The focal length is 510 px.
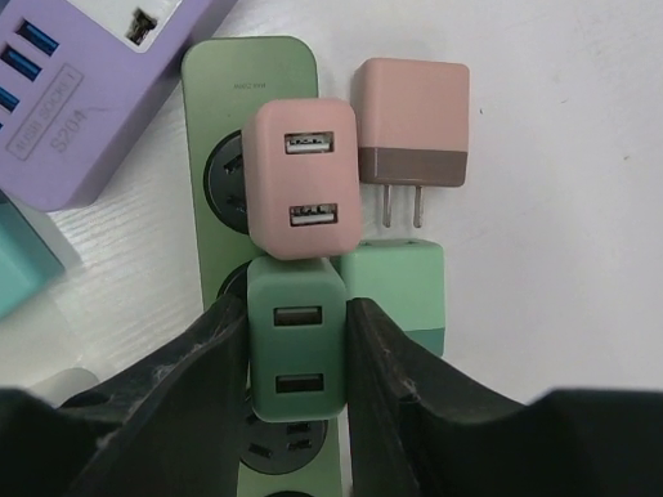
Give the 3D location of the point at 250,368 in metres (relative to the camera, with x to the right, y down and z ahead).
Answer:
(-0.021, 0.031, 0.128)

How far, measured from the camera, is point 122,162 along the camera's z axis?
0.189 metres

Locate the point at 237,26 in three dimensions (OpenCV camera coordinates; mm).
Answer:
(-36, -85, 190)

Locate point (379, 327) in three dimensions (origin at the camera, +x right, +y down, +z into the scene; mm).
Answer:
(11, 18, 114)

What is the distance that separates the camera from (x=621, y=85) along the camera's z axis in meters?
0.223

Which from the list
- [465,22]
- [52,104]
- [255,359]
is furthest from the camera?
[465,22]

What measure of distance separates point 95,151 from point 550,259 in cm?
19.0

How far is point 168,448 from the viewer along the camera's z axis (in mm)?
64

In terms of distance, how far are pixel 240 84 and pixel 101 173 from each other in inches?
2.26

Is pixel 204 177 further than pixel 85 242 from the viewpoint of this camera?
No

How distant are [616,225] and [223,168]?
0.177 meters

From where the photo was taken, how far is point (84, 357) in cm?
19.7

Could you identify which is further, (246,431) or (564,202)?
(564,202)

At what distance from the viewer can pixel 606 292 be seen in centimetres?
23.6

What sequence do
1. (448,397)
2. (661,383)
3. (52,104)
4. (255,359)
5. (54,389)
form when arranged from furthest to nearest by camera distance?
1. (661,383)
2. (54,389)
3. (52,104)
4. (255,359)
5. (448,397)

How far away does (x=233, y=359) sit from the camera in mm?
114

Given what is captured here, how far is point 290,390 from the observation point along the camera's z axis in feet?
0.418

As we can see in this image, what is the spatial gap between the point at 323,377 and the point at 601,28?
0.194 metres

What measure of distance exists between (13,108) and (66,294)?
7.3cm

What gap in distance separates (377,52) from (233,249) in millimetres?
98

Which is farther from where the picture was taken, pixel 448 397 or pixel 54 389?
pixel 54 389

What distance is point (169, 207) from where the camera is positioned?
194 millimetres

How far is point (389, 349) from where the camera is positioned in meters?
0.100
